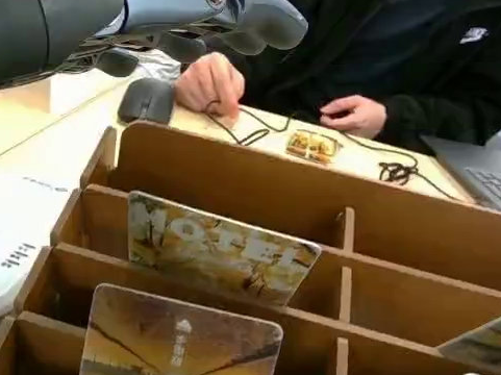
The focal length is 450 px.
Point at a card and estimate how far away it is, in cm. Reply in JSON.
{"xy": [216, 252], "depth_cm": 13.6}
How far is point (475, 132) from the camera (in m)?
0.746
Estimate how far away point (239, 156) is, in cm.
17.8
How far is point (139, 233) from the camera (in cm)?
14.2
